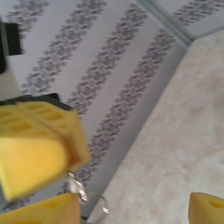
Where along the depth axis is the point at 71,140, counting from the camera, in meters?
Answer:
About 0.114m from the camera.
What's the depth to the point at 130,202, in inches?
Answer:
About 22.5in from the camera.
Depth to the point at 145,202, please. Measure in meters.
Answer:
Estimated at 0.516m.
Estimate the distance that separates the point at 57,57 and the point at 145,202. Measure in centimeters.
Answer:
They're about 49.6cm apart.
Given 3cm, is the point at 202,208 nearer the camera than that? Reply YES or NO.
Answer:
NO.
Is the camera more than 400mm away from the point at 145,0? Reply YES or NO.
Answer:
YES.
